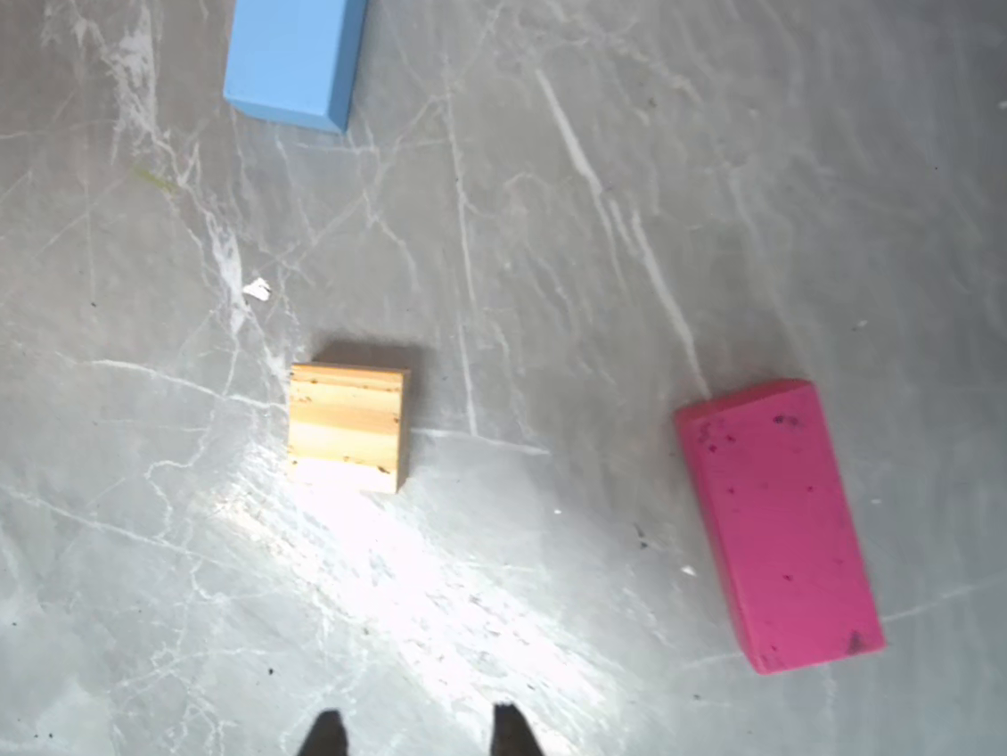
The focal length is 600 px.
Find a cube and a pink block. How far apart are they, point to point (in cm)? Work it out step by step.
Cube: at (349, 424), depth ≈ 15.4 cm
Pink block: at (779, 524), depth ≈ 13.7 cm
Difference in the image plane ≈ 10.3 cm
Depth difference = 15.4 - 13.7 = 1.7 cm
Straight-line distance = sqrt(difference in the image plane^2 + depth difference^2) = sqrt(10.3^2 + 1.7^2) = 10.4 cm
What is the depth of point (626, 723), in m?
0.16
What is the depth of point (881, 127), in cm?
13.8
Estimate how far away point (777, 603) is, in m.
0.14
